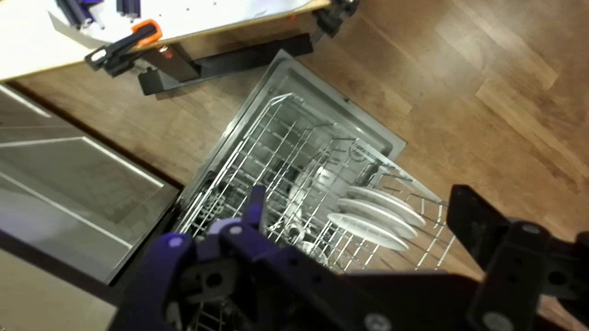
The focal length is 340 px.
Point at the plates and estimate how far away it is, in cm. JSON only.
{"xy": [367, 231], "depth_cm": 77.1}
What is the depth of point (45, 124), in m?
1.031
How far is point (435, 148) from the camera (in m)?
1.548
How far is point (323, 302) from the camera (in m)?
0.075
